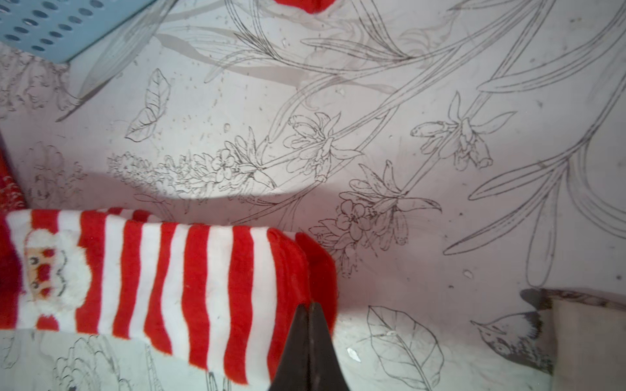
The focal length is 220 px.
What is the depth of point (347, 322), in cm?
13.0
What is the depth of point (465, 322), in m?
0.112
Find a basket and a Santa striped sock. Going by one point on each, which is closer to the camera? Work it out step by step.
Basket: pixel (51, 29), depth ≈ 19.8 cm
Santa striped sock: pixel (201, 289), depth ≈ 14.1 cm
Depths: 14.1 < 19.8
Closer: Santa striped sock
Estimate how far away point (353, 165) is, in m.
0.133
